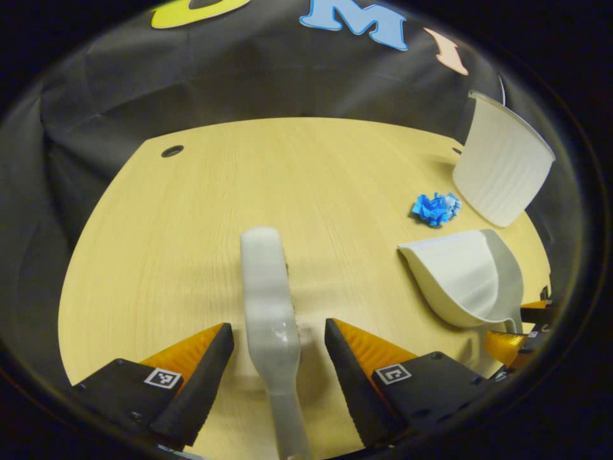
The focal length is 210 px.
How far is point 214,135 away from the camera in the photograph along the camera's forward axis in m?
0.40

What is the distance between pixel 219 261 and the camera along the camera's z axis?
0.684 feet

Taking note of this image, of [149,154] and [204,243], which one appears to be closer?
[204,243]

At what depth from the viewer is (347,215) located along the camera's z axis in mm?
268

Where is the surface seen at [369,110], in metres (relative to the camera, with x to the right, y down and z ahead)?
(0.206, -0.404, 0.490)

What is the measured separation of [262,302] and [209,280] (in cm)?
10.3

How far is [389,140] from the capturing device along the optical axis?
44.8 centimetres

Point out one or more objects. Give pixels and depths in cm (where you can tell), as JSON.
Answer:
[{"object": "blue wad", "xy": [435, 209], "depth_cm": 26.3}, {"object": "wooden desktop", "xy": [173, 243], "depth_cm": 21.5}, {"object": "dustpan", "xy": [460, 275]}, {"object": "white small broom", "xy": [265, 281], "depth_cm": 13.2}]

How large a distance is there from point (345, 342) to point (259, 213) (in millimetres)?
202

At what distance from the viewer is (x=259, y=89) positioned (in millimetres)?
396

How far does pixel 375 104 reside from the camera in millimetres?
474

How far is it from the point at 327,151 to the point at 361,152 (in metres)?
0.07

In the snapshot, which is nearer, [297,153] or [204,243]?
[204,243]

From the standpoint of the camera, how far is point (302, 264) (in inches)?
8.57

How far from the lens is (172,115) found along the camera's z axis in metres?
0.38

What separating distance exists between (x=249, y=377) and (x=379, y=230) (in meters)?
0.24

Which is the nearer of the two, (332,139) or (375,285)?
(375,285)

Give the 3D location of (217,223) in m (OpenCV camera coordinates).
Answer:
(-0.113, -0.009, 0.240)
